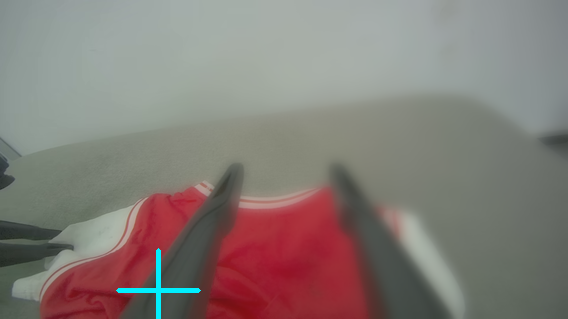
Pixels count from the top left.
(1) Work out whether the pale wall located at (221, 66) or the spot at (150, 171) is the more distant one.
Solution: Of the two, the pale wall located at (221, 66) and the spot at (150, 171), the farther is the pale wall located at (221, 66).
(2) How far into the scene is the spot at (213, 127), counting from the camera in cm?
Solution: In this image, the depth of the spot at (213, 127) is roughly 42.5 cm.
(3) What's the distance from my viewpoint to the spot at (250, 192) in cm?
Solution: Judging by eye, the spot at (250, 192) is 26.4 cm from the camera.
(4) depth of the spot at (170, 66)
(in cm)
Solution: The spot at (170, 66) lies at roughly 53.9 cm from the camera.
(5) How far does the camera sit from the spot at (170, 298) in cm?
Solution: Seen from the camera, the spot at (170, 298) lies at a depth of 5.2 cm.
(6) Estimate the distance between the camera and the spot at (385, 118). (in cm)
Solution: The photo places the spot at (385, 118) at a depth of 35.1 cm.
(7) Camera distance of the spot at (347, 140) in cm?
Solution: The camera sees the spot at (347, 140) at a depth of 31.7 cm.
